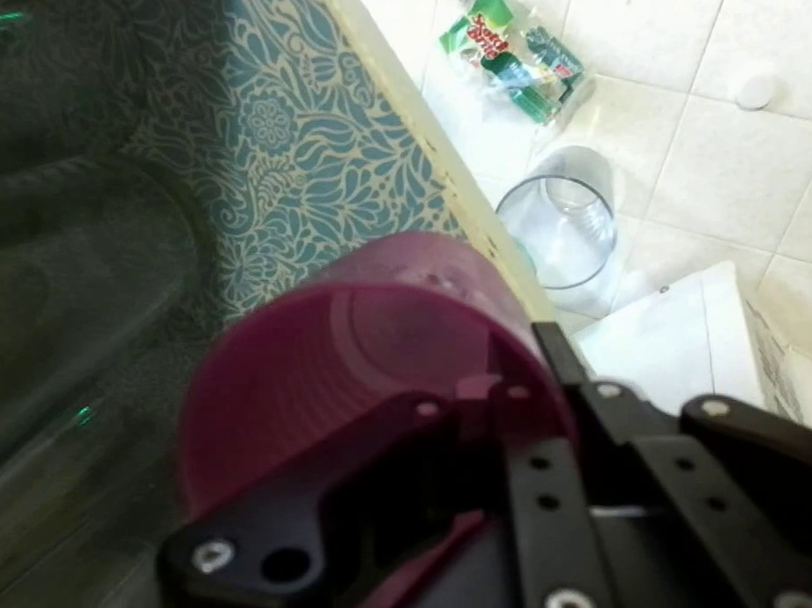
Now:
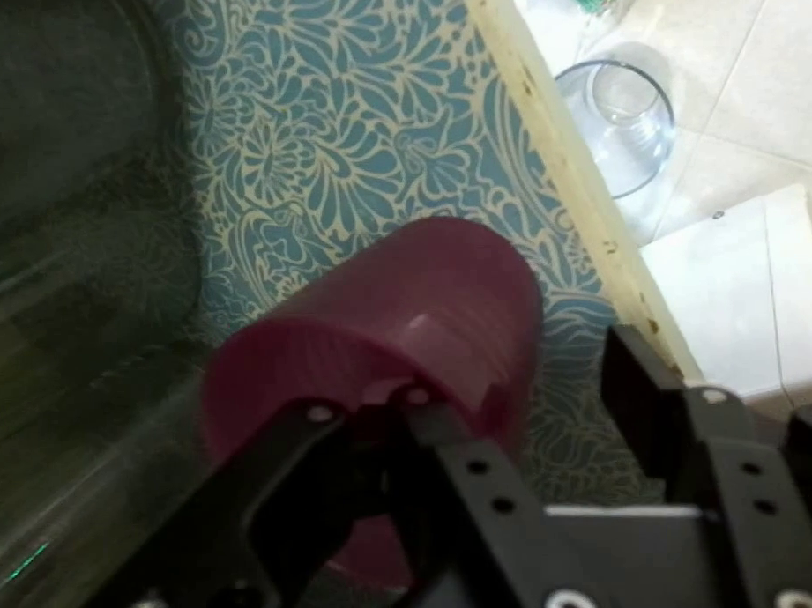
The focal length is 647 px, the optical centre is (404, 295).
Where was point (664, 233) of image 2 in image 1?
[619, 306]
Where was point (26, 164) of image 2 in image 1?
[106, 328]
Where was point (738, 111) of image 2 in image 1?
[671, 200]
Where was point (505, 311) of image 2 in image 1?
hidden
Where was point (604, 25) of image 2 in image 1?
[550, 133]
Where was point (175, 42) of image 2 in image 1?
[212, 217]
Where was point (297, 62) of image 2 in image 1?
[311, 230]
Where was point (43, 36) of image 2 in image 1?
[117, 228]
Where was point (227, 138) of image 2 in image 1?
[253, 285]
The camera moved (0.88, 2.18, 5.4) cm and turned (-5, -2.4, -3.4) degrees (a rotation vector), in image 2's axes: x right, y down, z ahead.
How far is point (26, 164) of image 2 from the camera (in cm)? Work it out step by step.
Match in image 1: (106, 328)
Lens distortion: small
With the camera's turn undone = (106, 328) rotated by (5, 2.4, 3.4) degrees = (138, 255)
Disparity in x = 138 - 26 = 112 px
Pixels from centre = 138 - 404 = -266 px
Depth = (focal length * move right - pixels from centre * move ahead) / disparity = (647 * 0.88 - (-266) * 5.4) / 112 = (569.36 - (-1436.4)) / 112 = 2005.76 / 112 = 17.9 cm
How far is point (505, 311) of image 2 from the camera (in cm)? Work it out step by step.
Match in image 1: hidden, so can't triangulate
Estimated depth ~ 17.5 cm
